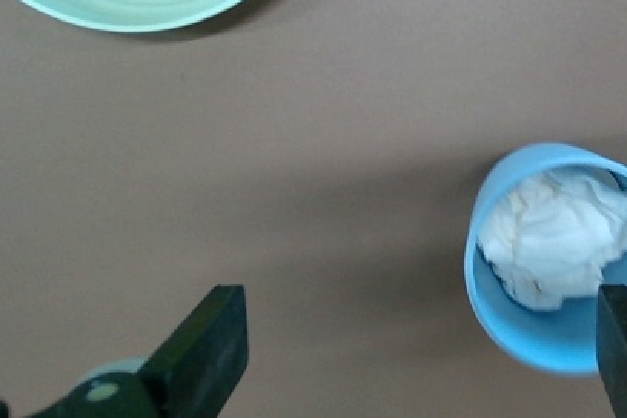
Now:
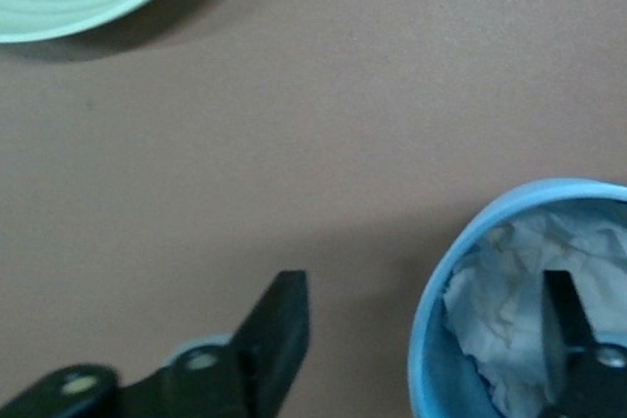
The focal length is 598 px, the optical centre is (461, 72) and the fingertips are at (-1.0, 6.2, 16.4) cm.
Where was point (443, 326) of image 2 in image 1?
[477, 244]
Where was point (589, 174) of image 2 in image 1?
[571, 138]
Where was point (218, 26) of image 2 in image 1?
[286, 18]
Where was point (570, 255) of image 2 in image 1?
[559, 196]
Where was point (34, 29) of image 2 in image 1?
[146, 20]
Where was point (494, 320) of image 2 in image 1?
[505, 238]
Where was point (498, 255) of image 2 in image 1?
[509, 197]
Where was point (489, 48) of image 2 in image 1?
[497, 40]
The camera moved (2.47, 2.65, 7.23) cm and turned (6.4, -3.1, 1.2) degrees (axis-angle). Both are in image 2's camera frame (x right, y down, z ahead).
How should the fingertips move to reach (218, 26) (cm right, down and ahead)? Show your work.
Same point in image 1: (286, 18)
Lens distortion: small
Without the rotation = (286, 18) rotated by (-6.4, 3.1, -1.2) degrees = (321, 89)
Disparity in x = 321 − 218 = 103 px
Pixels from centre = 321 − 461 = -140 px
Depth = (focal length × move right − pixels from centre × move ahead) / disparity = (598 × 2.47 − (-140) × 7.23) / 103 = (1477.06 − (-1012.2)) / 103 = 2489.26 / 103 = 24.2 cm
Right of the camera = (x − centre x) × depth / focal length = (218 − 461) × 24.2 / 598 = -9.8 cm
Down from the camera = (y − centre y) × depth / focal length = (26 − 72) × 24.2 / 598 = -1.9 cm
Offset = (right, down, depth) − fingertips = (-9.8, -1.9, 24.2) − (-1.0, 6.2, 16.4) = (-8.8, -8.1, 7.8) cm
Between the fingers? no
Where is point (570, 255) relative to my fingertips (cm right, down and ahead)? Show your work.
Same point in image 1: (559, 196)
Lens distortion: small
Without the rotation = (559, 196) rotated by (-6.4, 3.1, -1.2) degrees = (599, 267)
Disparity in x = 599 − 570 = 29 px
Pixels from centre = 599 − 461 = 138 px
Depth = (focal length × move right − pixels from centre × move ahead) / disparity = (598 × 2.47 − 138 × 7.23) / 29 = (1477.06 − 997.74) / 29 = 479.32 / 29 = 16.5 cm
Right of the camera = (x − centre x) × depth / focal length = (570 − 461) × 16.5 / 598 = 3.0 cm
Down from the camera = (y − centre y) × depth / focal length = (255 − 72) × 16.5 / 598 = 5.0 cm
Offset = (right, down, depth) − fingertips = (3.0, 5.0, 16.5) − (-1.0, 6.2, 16.4) = (4.0, -1.2, 0.1) cm
Between the fingers? maybe
